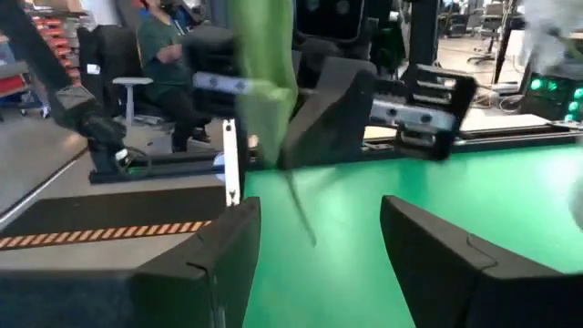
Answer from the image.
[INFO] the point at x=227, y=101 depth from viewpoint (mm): 219
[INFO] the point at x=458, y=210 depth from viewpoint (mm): 440
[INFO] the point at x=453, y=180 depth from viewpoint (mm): 517
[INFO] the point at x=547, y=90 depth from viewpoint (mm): 2860
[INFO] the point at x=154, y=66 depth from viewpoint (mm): 1941
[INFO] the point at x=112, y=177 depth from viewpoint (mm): 536
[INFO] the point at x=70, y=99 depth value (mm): 483
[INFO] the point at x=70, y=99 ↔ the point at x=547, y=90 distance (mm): 3763
